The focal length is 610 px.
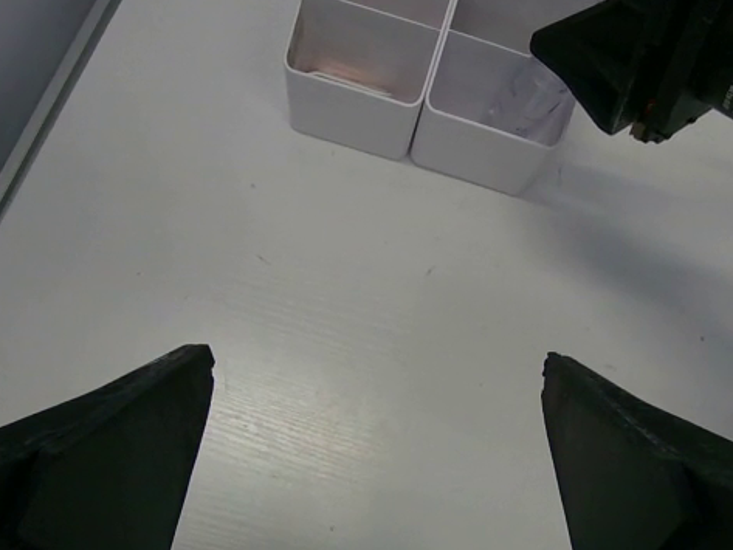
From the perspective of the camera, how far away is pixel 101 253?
0.421m

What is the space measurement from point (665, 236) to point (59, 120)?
0.459 metres

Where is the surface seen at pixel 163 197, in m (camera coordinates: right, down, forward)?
(-0.143, -0.054, 0.438)

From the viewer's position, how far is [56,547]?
0.085 m

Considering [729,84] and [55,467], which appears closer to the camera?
[55,467]

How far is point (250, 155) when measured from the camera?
0.455 m

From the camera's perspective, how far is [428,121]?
1.328 feet

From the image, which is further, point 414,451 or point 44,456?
point 414,451

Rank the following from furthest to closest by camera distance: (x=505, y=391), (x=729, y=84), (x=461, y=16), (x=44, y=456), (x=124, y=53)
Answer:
(x=124, y=53) → (x=461, y=16) → (x=505, y=391) → (x=729, y=84) → (x=44, y=456)

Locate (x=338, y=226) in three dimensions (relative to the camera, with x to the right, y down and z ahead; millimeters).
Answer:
(-19, -34, 439)

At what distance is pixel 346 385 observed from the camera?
400mm

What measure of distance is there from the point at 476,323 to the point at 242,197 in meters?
0.188

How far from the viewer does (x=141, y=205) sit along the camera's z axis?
435mm

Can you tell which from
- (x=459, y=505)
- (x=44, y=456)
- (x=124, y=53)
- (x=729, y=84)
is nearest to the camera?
(x=44, y=456)

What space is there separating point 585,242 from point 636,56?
0.669 ft

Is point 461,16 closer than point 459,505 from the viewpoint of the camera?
No

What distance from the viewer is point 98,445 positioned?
97 millimetres

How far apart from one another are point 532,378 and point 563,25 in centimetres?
22.4

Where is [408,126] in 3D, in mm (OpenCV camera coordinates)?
(29, -101, 416)

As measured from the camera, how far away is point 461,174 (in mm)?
451

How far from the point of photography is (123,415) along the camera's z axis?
0.344ft

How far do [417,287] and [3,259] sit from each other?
0.278 metres

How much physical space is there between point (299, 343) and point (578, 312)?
19.9 cm
